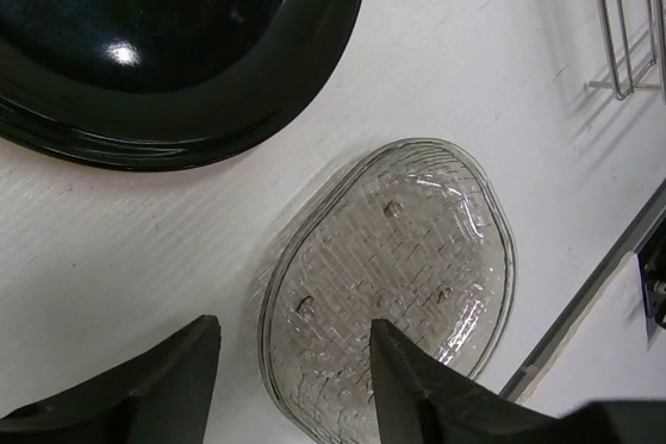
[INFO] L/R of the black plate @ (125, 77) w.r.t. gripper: left
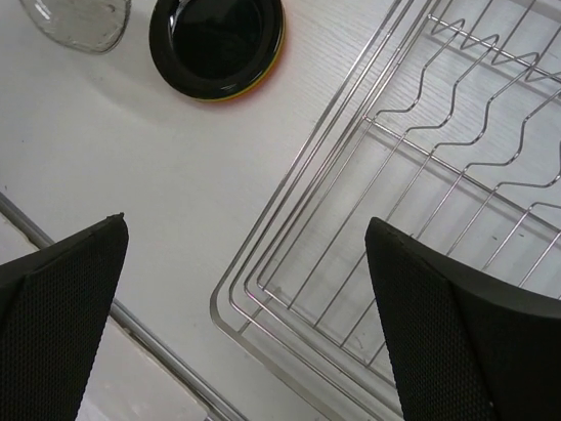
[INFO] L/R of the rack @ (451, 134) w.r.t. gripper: right
